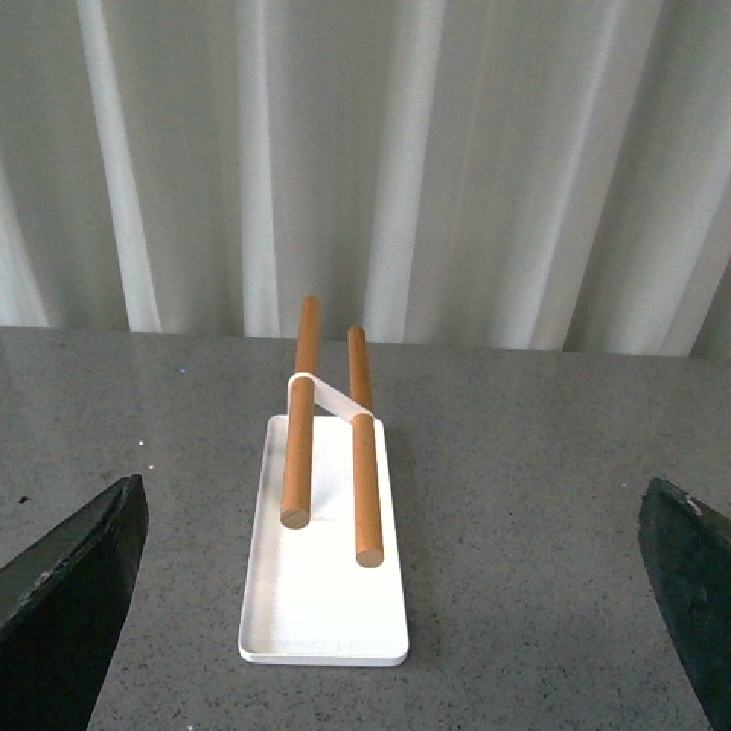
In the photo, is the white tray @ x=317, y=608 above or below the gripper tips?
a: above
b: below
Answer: b
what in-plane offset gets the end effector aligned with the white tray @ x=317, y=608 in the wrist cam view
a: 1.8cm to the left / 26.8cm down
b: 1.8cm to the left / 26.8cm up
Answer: a
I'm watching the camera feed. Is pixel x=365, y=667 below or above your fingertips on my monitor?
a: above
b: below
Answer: b
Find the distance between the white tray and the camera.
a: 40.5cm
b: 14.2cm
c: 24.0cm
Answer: a
